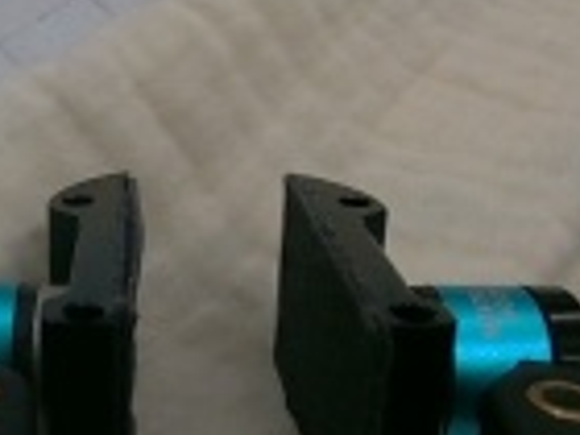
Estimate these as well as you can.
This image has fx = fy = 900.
> Give the depth of the surface at (279, 105) relative to the camera.
roughly 13.6 centimeters
> Of the surface at (383, 122) and the surface at (271, 391), which has the smaller depth?
the surface at (271, 391)
> Give the depth of the surface at (482, 308) relative to the camera.
roughly 8.5 centimeters
> Tell me the distance from the viewpoint to the surface at (370, 118).
roughly 14.1 centimeters
> how far away is the surface at (26, 10) from the camera in this shot
roughly 14.6 centimeters
> Quick check: how far is the surface at (482, 308) from the surface at (271, 391)?
roughly 2.6 centimeters
